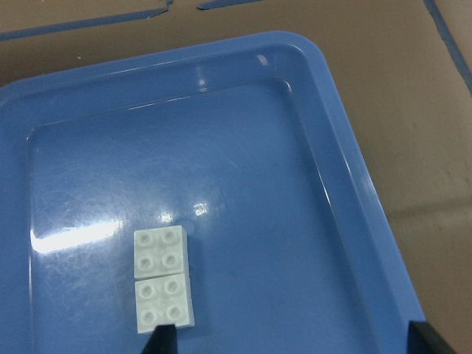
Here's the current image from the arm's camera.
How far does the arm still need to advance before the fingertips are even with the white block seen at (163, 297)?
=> 104 millimetres
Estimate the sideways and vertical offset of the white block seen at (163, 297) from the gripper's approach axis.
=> 82 millimetres left; 23 millimetres down
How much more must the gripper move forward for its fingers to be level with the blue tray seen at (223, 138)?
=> 183 millimetres
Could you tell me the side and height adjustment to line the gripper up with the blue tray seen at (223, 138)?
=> 47 millimetres left; 92 millimetres up
